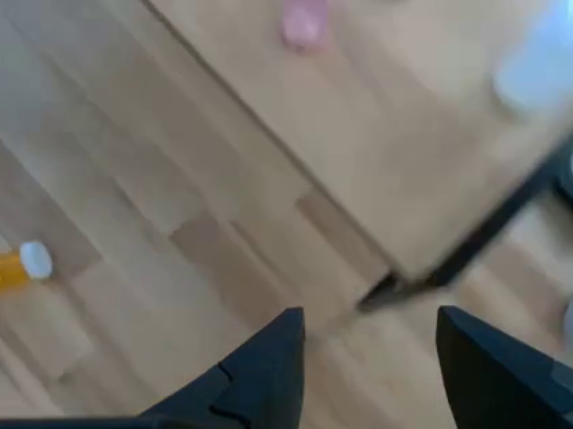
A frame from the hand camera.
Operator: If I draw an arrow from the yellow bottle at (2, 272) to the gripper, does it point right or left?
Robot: right
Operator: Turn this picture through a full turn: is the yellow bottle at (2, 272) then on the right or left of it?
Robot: left
